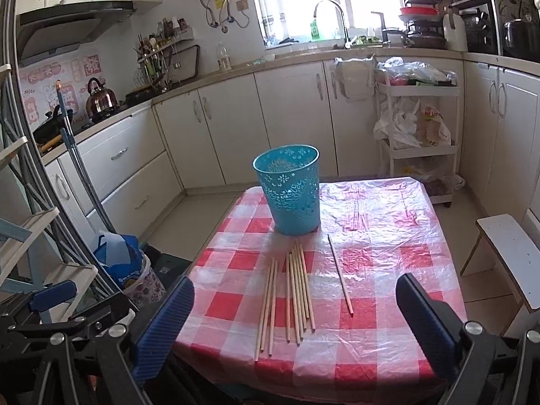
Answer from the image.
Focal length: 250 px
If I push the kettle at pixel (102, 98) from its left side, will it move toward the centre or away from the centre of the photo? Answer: Toward the centre
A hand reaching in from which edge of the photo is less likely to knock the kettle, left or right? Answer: Right
